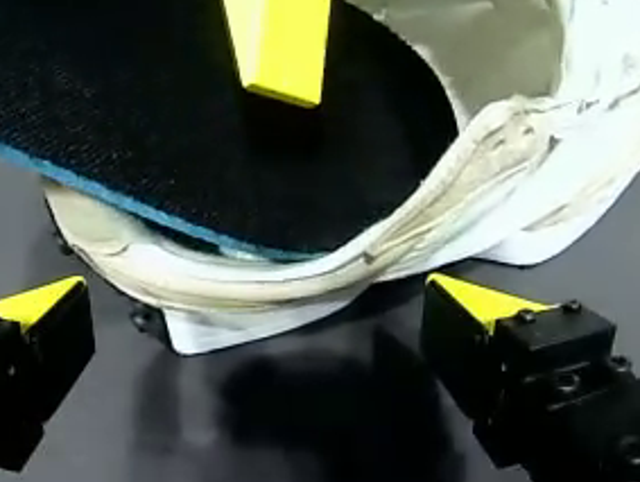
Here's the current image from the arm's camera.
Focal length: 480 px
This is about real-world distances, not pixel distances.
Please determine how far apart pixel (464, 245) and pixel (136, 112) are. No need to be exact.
11 cm.
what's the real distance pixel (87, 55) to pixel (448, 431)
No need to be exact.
19 cm.
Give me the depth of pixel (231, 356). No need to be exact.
20 cm.
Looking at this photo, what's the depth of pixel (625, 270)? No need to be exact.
20 cm.
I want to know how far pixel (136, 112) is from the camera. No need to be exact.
7 cm.
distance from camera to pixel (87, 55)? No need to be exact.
7 cm.
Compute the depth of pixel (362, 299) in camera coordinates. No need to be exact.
20 cm.
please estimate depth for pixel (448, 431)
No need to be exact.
19 cm.
